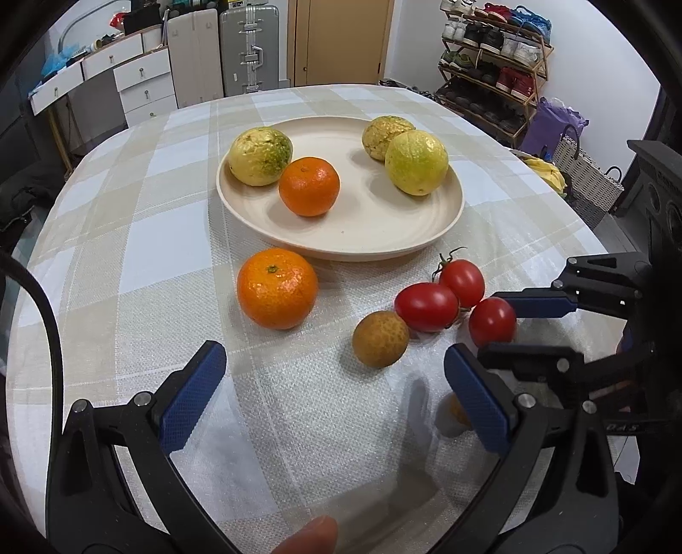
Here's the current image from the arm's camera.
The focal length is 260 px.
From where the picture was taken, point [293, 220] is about 180 millimetres away.
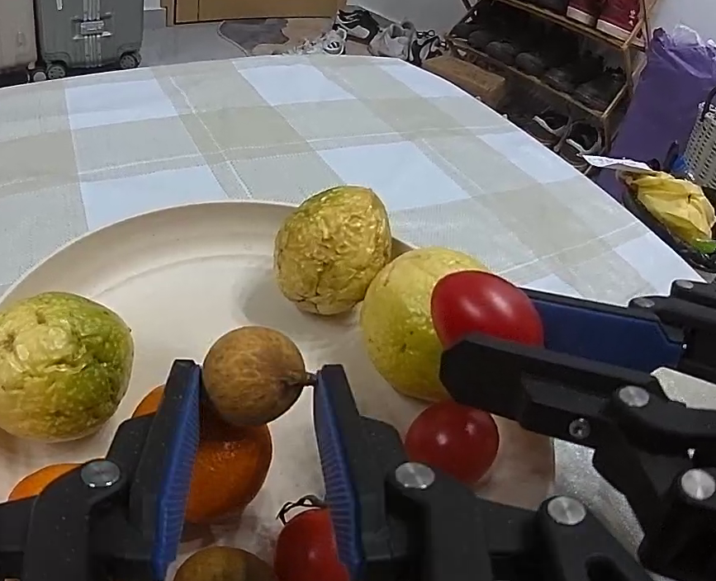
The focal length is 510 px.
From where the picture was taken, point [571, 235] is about 313 millimetres away.
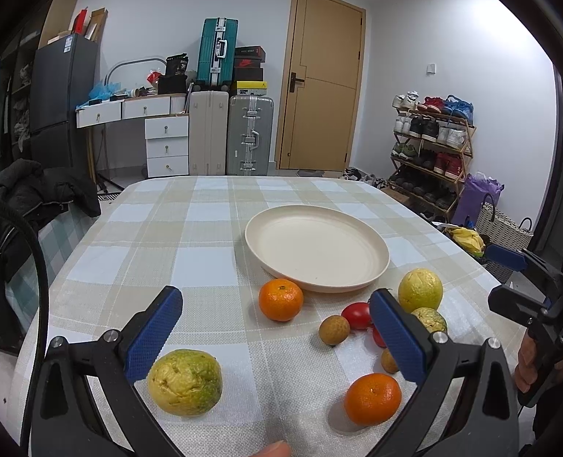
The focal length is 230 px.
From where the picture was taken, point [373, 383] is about 115 millimetres away.
